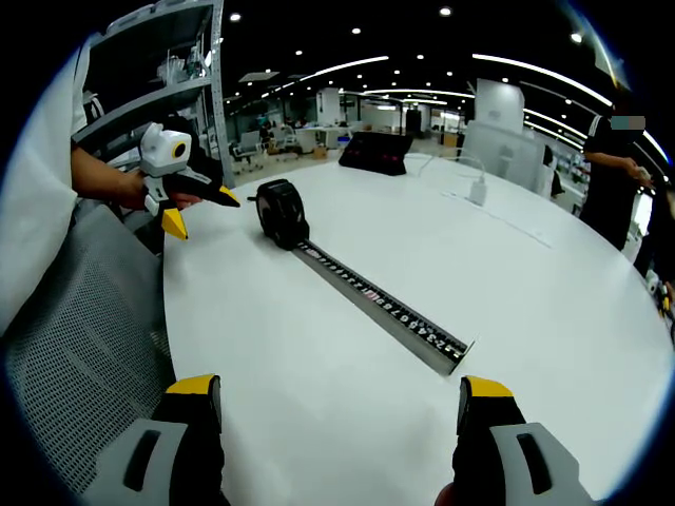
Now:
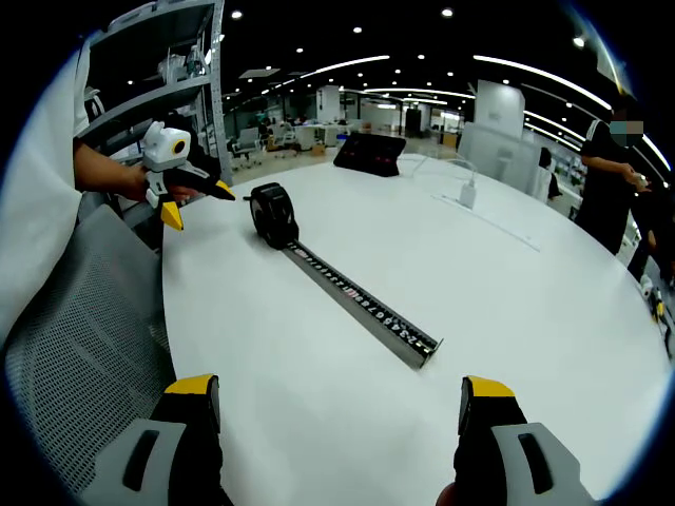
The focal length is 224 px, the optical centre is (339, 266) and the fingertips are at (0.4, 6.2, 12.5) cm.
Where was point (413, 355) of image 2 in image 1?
[441, 360]
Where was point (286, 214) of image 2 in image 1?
[296, 211]
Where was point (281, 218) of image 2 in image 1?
[290, 216]
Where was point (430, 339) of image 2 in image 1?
[459, 343]
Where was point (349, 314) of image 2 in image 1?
[368, 317]
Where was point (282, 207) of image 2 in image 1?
[291, 203]
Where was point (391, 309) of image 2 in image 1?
[416, 312]
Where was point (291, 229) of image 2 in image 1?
[301, 228]
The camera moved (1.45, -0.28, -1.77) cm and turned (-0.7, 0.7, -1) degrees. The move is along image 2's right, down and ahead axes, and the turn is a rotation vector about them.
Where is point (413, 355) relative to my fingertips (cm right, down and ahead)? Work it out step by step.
Same point in image 1: (441, 360)
Lens distortion: too large to triangulate
Depth ≈ 17.3 cm
Right of the camera ≈ 6.3 cm
Down from the camera ≈ 7.6 cm
From the fingertips = (right, down, depth) − fingertips = (6.3, 7.6, 17.3) − (0.4, 6.2, 12.5) = (5.9, 1.4, 4.8) cm
Between the fingers? no
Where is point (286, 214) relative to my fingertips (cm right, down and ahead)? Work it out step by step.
Same point in image 1: (296, 211)
Lens distortion: small
Corrected for the turn = (296, 211) rotated by (0.7, -0.7, 1) degrees = (294, 207)
Shift in x = 294 − 286 = 8 px, too small to triangulate
Depth ≈ 29.5 cm
Right of the camera ≈ -7.3 cm
Down from the camera ≈ -7.2 cm
From the fingertips = (right, down, depth) − fingertips = (-7.3, -7.2, 29.5) − (0.4, 6.2, 12.5) = (-7.7, -13.4, 17.0) cm
Between the fingers? no
